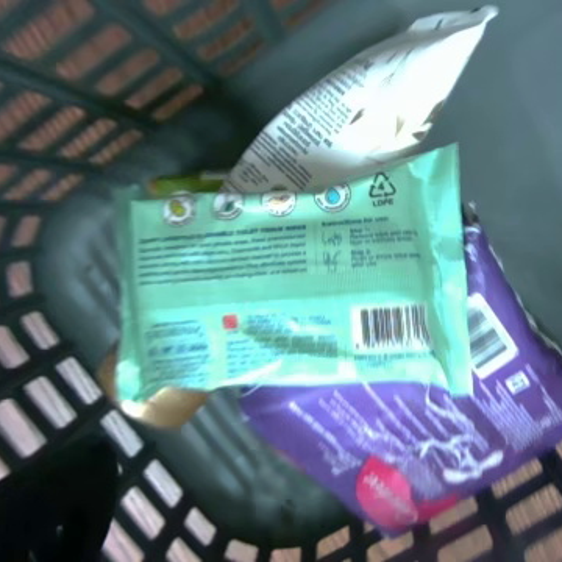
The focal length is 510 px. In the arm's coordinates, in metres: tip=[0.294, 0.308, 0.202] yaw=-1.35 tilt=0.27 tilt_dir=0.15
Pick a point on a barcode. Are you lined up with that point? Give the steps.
Barcode: pixel (389, 327)
Spot straight below the gripper: (351, 336)
Gap right in the image: about 0.014 m
Gap up in the image: about 0.003 m
Image right, in the arm's axes = (cos(yaw), sin(yaw)) = (cos(-1.35), sin(-1.35)) = (0.219, -0.976)
Image up, in the arm's axes = (-sin(yaw), cos(yaw)) = (0.976, 0.219)
Move = gap right * image right + gap up * image up = 0.014 * (0.219, -0.976) + 0.003 * (0.976, 0.219) = (0.006, -0.013) m
New position = tip + move = (0.294, 0.308) + (0.006, -0.013) = (0.300, 0.295) m
Distance to move = sqrt(0.006^2 + (-0.013)^2) = 0.014 m
Lined up (within 0.02 m)? 0.014 < 0.02, so yes
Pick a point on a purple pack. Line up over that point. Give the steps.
Purple pack: pixel (406, 447)
Spot straight below the gripper: (351, 336)
Gap right in the image: about 0.024 m
Gap up in the image: about -0.060 m
Image right, in the arm's axes = (cos(yaw), sin(yaw)) = (cos(-1.35), sin(-1.35)) = (0.219, -0.976)
Image up, in the arm's axes = (-sin(yaw), cos(yaw)) = (0.976, 0.219)
Move = gap right * image right + gap up * image up = 0.024 * (0.219, -0.976) + (-0.060) * (0.976, 0.219) = (-0.053, -0.037) m
New position = tip + move = (0.294, 0.308) + (-0.053, -0.037) = (0.241, 0.271) m
Distance to move = sqrt((-0.053)^2 + (-0.037)^2) = 0.065 m
Lined up already (within 0.02 m)? 0.065 >= 0.02, so no
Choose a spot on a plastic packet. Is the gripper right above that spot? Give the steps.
Plastic packet: pixel (291, 288)
Spot straight below the gripper: (351, 336)
Gap right in the image: about -0.021 m
Gap up in the image: about 0.016 m
Image right, in the arm's axes = (cos(yaw), sin(yaw)) = (cos(-1.35), sin(-1.35)) = (0.219, -0.976)
Image up, in the arm's axes = (-sin(yaw), cos(yaw)) = (0.976, 0.219)
Move = gap right * image right + gap up * image up = -0.021 * (0.219, -0.976) + 0.016 * (0.976, 0.219) = (0.011, 0.024) m
New position = tip + move = (0.294, 0.308) + (0.011, 0.024) = (0.305, 0.332) m
Distance to move = sqrt(0.011^2 + 0.024^2) = 0.026 m
Lined up (within 0.02 m)? 0.026 >= 0.02, so no
